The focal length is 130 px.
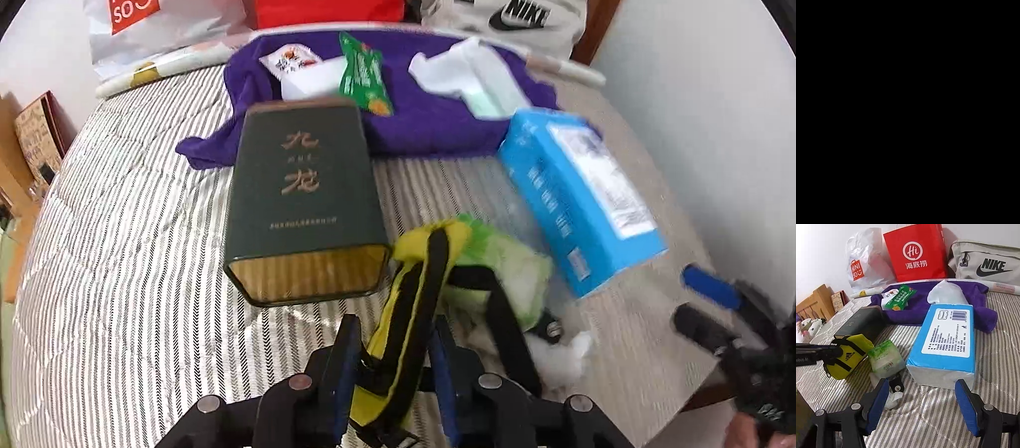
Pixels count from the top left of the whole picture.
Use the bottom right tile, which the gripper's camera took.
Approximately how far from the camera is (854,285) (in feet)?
2.041

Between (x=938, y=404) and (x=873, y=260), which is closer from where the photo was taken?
(x=938, y=404)

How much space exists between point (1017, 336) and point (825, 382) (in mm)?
466

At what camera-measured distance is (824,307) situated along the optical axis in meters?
0.948

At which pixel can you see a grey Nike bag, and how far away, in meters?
(993, 262), 0.338 meters

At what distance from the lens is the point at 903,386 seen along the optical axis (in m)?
0.209

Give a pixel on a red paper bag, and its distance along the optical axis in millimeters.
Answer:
[917, 254], 466 millimeters

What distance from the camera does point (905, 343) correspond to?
0.290 metres

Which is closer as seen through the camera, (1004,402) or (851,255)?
(1004,402)

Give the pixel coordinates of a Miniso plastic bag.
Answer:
(864,264)

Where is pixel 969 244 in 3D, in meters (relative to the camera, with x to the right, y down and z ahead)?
(0.218, -0.361, 0.367)

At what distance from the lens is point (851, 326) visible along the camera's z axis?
0.927 ft

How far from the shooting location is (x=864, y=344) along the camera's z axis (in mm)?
244

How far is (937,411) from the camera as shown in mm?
162

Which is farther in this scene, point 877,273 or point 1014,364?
point 877,273

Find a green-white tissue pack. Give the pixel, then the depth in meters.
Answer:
(886, 359), 0.226 meters

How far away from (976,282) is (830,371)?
47.3 cm

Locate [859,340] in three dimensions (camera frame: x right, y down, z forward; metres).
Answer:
(-0.093, 0.007, 0.235)

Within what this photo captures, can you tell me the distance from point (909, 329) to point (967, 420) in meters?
0.267

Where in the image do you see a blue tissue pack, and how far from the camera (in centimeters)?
[947,339], 18.0 centimeters

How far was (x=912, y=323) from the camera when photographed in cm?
32.5

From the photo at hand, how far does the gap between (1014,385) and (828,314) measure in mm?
1240

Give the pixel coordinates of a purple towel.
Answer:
[919,305]
